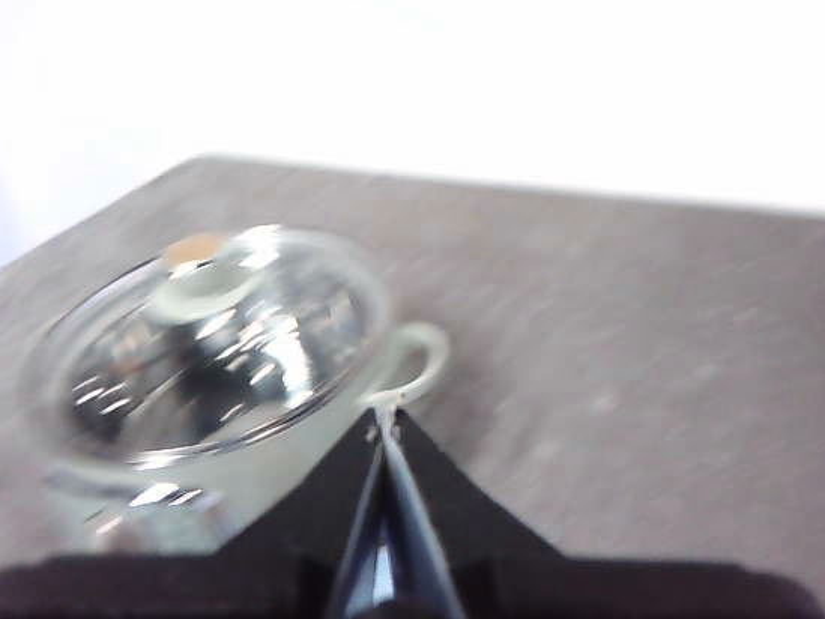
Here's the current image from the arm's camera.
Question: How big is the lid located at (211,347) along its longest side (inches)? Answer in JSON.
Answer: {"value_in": 8.9}

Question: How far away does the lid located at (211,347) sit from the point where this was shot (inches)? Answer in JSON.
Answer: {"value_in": 21.5}

